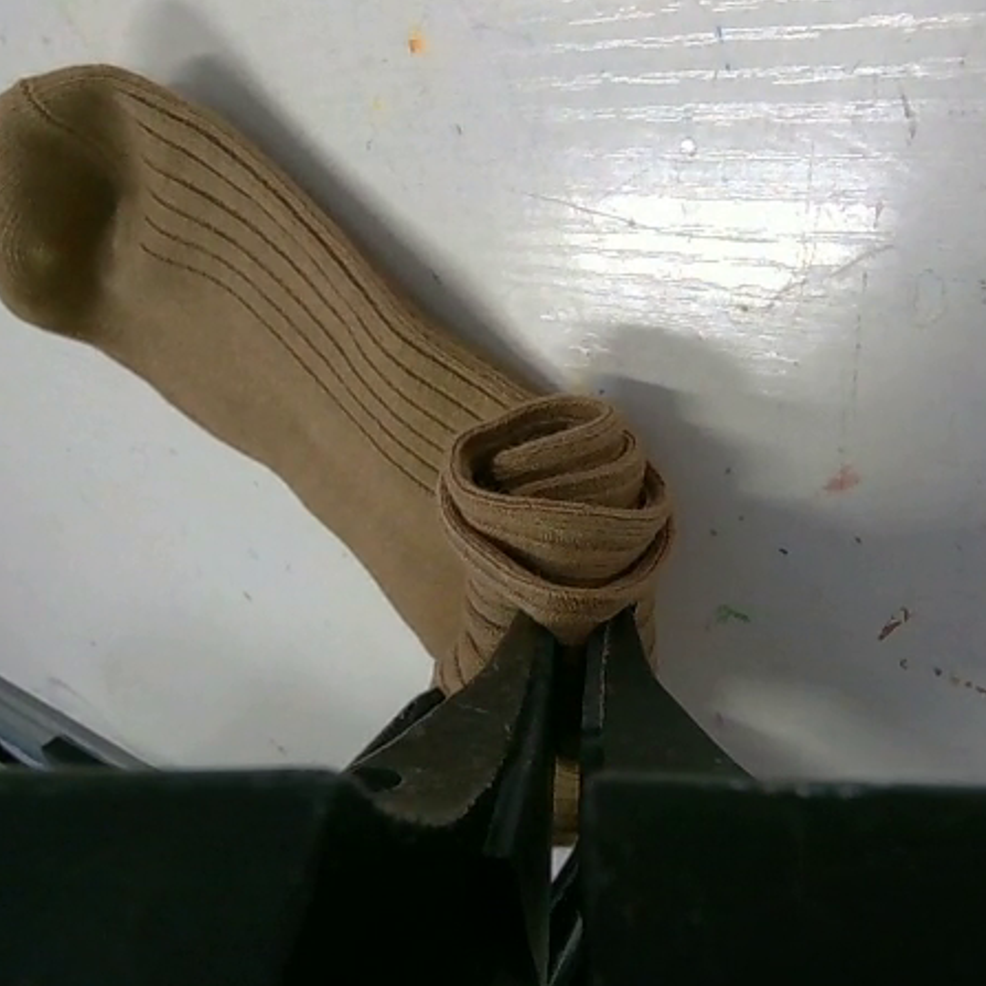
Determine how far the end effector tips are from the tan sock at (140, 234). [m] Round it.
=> That's about 0.12 m.
